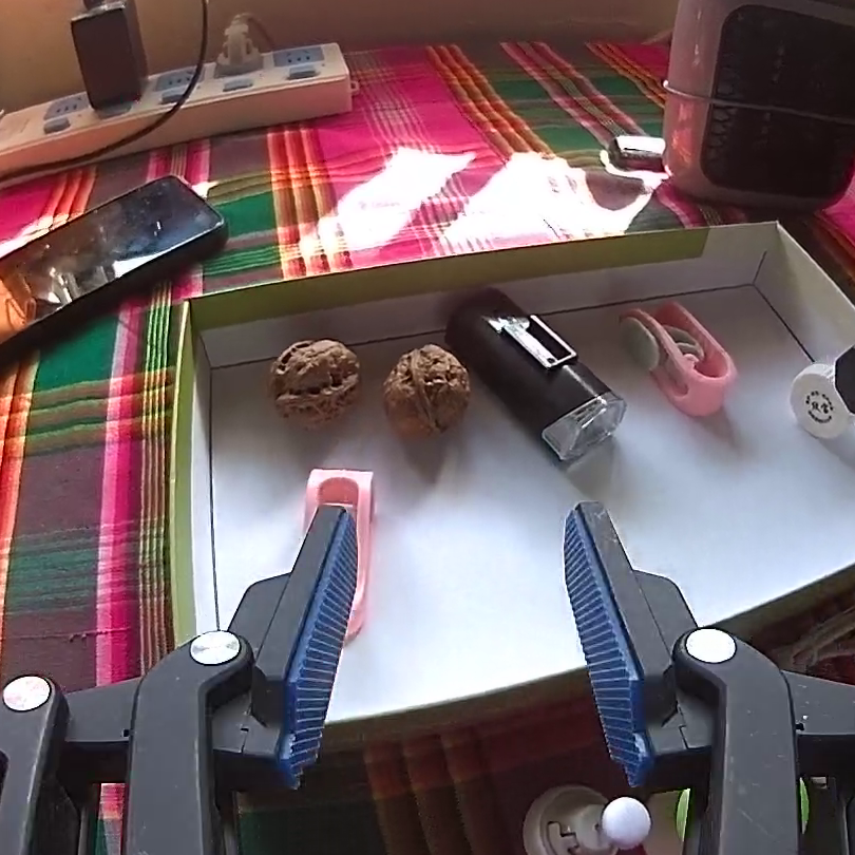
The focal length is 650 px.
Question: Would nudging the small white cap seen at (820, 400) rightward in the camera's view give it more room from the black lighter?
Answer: Yes

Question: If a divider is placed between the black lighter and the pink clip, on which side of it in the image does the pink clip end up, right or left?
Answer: Right

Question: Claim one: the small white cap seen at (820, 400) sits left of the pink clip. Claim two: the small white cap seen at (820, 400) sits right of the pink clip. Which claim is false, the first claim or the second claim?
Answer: The first claim

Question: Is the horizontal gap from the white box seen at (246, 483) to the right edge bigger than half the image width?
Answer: Yes

